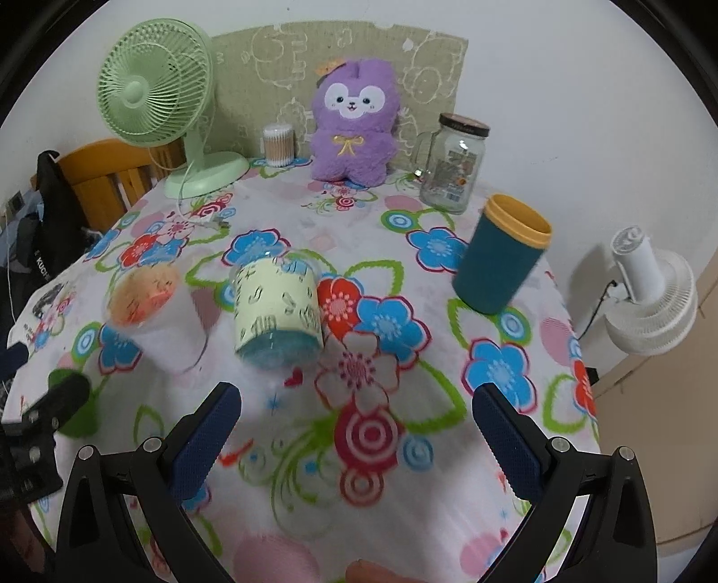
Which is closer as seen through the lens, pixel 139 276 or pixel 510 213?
pixel 139 276

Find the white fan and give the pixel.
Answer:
(651,296)

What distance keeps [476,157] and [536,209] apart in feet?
0.91

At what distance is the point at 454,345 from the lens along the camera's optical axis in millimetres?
235

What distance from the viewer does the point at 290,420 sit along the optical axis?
184 mm

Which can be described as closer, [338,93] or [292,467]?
[292,467]

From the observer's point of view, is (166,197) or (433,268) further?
(166,197)

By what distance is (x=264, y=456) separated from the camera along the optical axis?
0.540 feet

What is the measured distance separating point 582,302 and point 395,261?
28.45 inches

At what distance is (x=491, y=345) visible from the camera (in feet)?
0.78

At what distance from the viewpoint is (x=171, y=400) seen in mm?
179

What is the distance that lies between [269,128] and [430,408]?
494 millimetres

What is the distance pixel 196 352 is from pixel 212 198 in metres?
0.29

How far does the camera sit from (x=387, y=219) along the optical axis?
35.3 centimetres

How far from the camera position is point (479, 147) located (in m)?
0.30

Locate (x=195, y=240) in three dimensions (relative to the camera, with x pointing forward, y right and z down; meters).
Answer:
(0.304, -0.207, -0.084)

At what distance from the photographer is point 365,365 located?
21.8 centimetres

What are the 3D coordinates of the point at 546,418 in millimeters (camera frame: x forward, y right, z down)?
(190, 169, 101)
